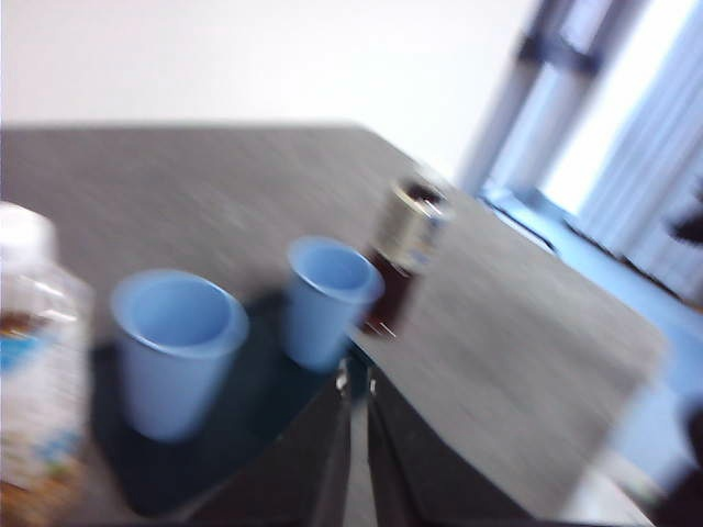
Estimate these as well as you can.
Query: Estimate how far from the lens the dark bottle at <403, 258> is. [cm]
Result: Approximately 53.0 centimetres.
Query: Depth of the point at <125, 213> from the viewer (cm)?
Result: It's 62.8 centimetres away.
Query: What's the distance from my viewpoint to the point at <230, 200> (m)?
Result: 0.742 metres, roughly.
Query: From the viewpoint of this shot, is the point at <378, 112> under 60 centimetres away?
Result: No.
